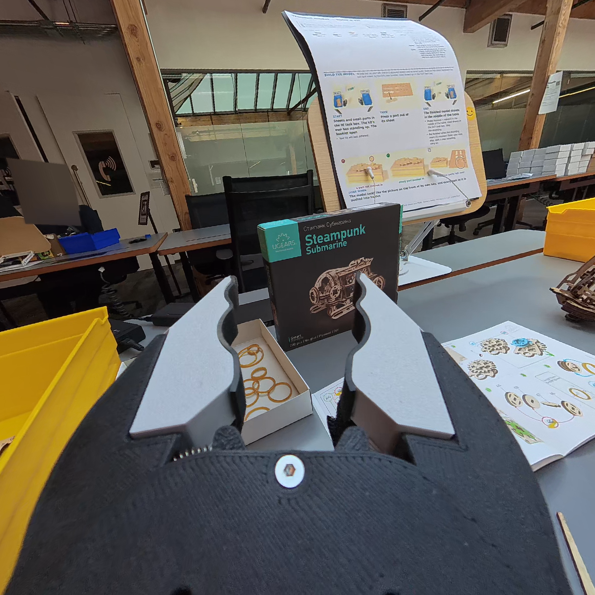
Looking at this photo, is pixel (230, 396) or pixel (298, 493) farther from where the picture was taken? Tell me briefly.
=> Between pixel (230, 396) and pixel (298, 493), the more distant from the lens is pixel (230, 396).
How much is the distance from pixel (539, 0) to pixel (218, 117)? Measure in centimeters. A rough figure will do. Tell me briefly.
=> The 3D distance between pixel (539, 0) and pixel (218, 117) comes to 551 cm.
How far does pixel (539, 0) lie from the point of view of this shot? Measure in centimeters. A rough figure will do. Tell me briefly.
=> Measured from the camera, pixel (539, 0) is 403 cm away.
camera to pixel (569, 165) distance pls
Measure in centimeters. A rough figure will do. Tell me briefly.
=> Pixel (569, 165) lies at roughly 242 cm from the camera.
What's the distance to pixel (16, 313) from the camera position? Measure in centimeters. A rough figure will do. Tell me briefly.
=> In this image, the depth of pixel (16, 313) is roughly 270 cm.
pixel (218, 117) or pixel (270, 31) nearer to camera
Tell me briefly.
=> Out of pixel (218, 117) and pixel (270, 31), closest to the camera is pixel (270, 31).
